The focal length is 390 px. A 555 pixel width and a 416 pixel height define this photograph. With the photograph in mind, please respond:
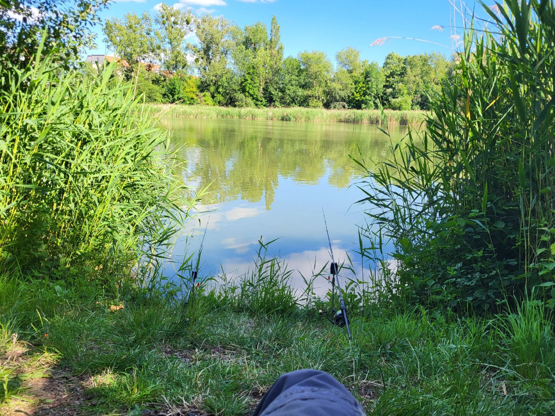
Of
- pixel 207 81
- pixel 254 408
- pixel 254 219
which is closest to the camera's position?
pixel 254 408

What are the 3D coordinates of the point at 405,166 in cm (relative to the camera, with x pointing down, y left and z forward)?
(-34, -106, 321)

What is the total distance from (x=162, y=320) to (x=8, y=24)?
10.1ft

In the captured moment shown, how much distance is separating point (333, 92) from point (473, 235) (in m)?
49.5

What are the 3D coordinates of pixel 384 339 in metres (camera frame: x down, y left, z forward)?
(0.72, -0.58, 2.11)

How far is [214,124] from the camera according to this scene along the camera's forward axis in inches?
907

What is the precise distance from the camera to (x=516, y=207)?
245 cm

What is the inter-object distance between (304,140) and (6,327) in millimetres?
14307

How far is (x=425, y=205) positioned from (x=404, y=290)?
702 millimetres

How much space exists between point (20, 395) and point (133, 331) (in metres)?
0.66

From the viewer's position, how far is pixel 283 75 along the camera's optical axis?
162 ft

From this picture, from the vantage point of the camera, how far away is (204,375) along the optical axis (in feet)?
6.05

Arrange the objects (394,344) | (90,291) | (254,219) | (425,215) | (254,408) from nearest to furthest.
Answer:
(254,408), (394,344), (90,291), (425,215), (254,219)

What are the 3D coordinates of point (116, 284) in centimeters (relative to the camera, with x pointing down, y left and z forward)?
(61, 129, 309)

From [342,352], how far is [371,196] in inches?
66.6

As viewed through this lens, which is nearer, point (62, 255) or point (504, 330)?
point (504, 330)

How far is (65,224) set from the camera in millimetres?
3161

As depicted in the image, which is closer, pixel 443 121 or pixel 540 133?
pixel 540 133

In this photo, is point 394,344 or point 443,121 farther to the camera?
point 443,121

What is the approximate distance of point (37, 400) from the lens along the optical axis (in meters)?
1.61

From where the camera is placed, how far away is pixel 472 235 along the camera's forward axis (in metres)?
2.61

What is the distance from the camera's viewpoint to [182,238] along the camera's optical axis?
4.87 meters

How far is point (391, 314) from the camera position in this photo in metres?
2.76
